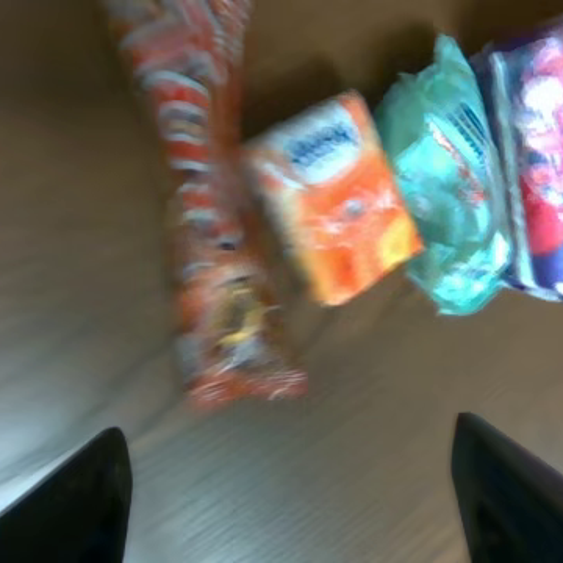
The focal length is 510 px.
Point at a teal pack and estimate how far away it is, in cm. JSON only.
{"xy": [430, 111], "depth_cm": 20.2}
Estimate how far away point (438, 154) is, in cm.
20.7
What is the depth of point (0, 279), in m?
0.186
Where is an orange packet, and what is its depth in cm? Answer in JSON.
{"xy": [319, 169], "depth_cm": 19.6}
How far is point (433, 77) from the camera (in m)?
0.208
